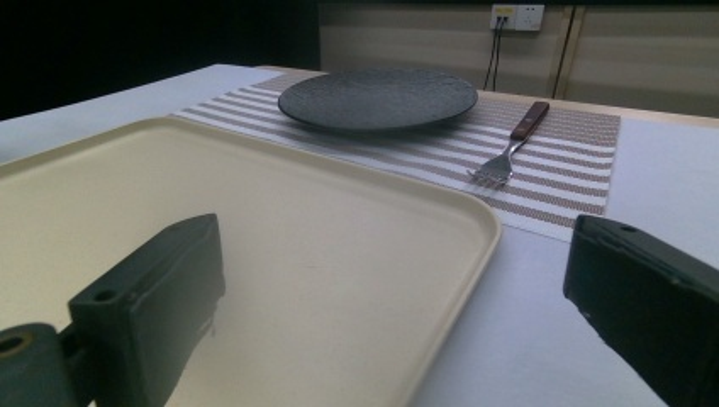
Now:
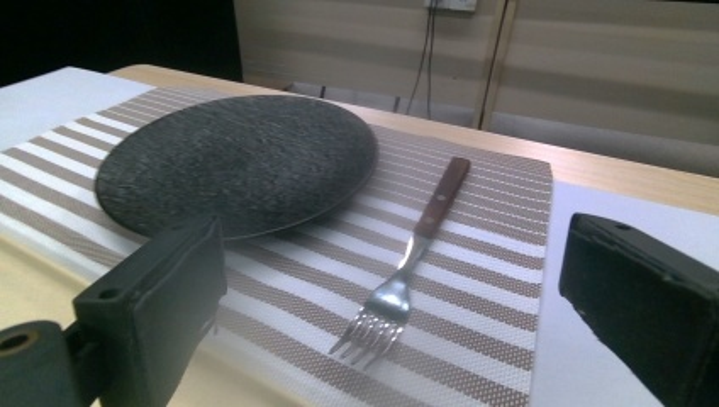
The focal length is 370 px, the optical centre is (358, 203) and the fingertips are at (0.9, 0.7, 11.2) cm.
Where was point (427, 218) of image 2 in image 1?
[519, 128]
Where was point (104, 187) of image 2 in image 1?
[285, 109]
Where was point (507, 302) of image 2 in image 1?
[586, 171]
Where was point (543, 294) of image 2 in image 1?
[614, 168]
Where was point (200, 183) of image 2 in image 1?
[348, 108]
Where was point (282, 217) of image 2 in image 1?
[413, 123]
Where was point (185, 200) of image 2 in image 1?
[340, 116]
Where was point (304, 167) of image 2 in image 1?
[421, 102]
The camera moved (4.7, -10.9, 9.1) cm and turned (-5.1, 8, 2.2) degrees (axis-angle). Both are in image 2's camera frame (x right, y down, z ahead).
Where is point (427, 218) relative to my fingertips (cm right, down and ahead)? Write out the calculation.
In image 1: (519, 128)
Lens distortion: small
Without the rotation = (519, 128) rotated by (5.1, -8, -2.2) degrees = (460, 92)
Disparity in y = 92 - 218 = -126 px
Pixels from centre = 92 - 203 = -111 px
Depth = (focal length * move down - pixels from centre * move ahead) / disparity = (370 * (-10.9) - (-111) * 9.1) / (-126) = (-4033 - (-1010.1)) / (-126) = -3022.9 / (-126) = 24.0 cm
Right of the camera = (x - centre x) * depth / focal length = (427 - 358) * 24.0 / 370 = 4.5 cm
Down from the camera = (y - centre y) * depth / focal length = (218 - 203) * 24.0 / 370 = 1.0 cm
Offset = (right, down, depth) - fingertips = (4.5, 1.0, 24.0) - (0.9, 0.7, 11.2) = (3.6, 0.3, 12.8) cm
Would the fingertips close on that exact spot? no
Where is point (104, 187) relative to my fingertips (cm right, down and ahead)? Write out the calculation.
In image 1: (285, 109)
Lens distortion: small
Without the rotation = (285, 109) rotated by (5.1, -8, -2.2) degrees = (222, 73)
Disparity in x = 222 - 104 = 118 px
Pixels from centre = 222 - 358 = -136 px
Depth = (focal length * move right - pixels from centre * move ahead) / disparity = (370 * 4.7 - (-136) * 9.1) / 118 = (1739 - (-1237.6)) / 118 = 2976.6 / 118 = 25.2 cm
Right of the camera ~ -17.5 cm
Down from the camera ~ -1.1 cm
Offset = (right, down, depth) - fingertips = (-17.5, -1.1, 25.2) - (0.9, 0.7, 11.2) = (-18.4, -1.8, 14.0) cm
Would the fingertips close on that exact spot? no
